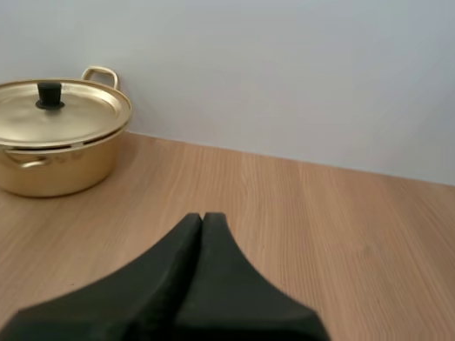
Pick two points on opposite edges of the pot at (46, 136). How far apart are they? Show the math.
Real size ≈ 12.1 cm
Opposite edges: (38, 80), (60, 195)
Size in pixels = √((60 − 38)² + (195 − 80)²) = 117 px
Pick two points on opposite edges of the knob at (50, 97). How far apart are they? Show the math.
Real size ≈ 2.9 cm
Opposite edges: (50, 82), (50, 110)
Size in pixels = 110 − 82 = 28 px
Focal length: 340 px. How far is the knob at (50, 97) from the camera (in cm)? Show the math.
Distance = focal length × real size ÷ size in pixels = 340 × 2.9 ÷ 28 = 35.2 cm
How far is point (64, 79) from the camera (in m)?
0.421
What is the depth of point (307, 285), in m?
0.304
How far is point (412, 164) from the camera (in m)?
0.496
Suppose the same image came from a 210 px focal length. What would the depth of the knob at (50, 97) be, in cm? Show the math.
Distance = focal length × real size ÷ size in pixels = 210 × 2.9 ÷ 28 = 21.8 cm
